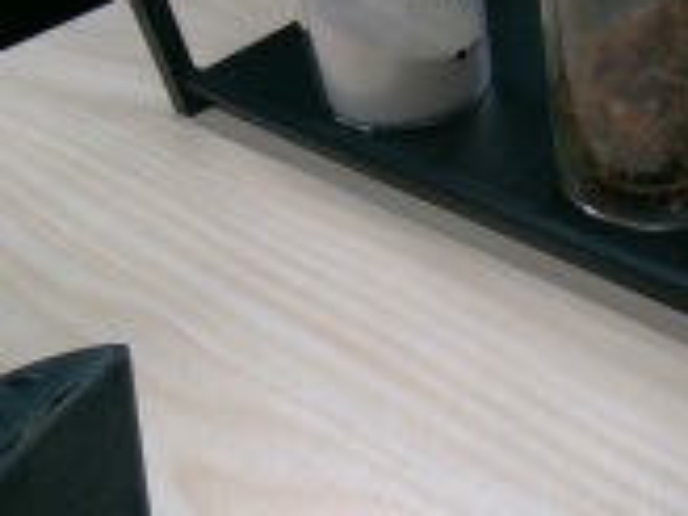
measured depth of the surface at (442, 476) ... 19.6 centimetres
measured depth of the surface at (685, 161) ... 21.8 centimetres
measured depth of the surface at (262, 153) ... 32.3 centimetres
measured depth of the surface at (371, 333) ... 23.8 centimetres
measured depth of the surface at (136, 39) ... 42.3 centimetres
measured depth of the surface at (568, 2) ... 21.1 centimetres
